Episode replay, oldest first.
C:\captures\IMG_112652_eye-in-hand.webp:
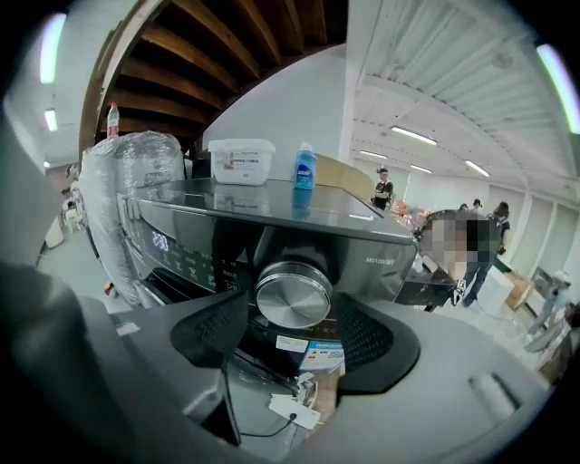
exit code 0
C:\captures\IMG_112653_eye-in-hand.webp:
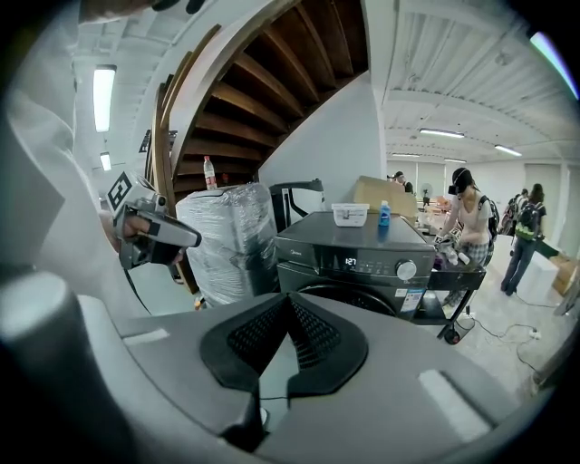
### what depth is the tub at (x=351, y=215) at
Depth: 57.1 cm.

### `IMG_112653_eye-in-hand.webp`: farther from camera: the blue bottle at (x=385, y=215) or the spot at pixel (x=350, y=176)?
The spot at pixel (x=350, y=176) lies farther out.

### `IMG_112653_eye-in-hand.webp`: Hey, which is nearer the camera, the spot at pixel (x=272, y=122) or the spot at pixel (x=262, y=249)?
The nearer one is the spot at pixel (x=262, y=249).

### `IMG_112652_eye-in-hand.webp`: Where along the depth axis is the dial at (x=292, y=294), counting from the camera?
It's about 9.7 cm away.

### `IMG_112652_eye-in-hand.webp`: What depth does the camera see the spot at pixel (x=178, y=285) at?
It's about 15.5 cm away.

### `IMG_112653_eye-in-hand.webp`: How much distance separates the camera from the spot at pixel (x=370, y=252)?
I'd estimate 38.6 cm.

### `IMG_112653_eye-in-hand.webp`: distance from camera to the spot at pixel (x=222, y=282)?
It's about 83.2 cm away.

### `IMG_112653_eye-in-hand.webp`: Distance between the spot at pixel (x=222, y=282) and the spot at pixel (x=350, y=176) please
Somewhere around 177.4 cm.

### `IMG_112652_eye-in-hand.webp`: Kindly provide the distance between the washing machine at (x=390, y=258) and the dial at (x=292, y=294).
I get 8.3 cm.

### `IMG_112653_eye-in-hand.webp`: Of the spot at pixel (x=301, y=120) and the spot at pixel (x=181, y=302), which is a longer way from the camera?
That's the spot at pixel (x=301, y=120).

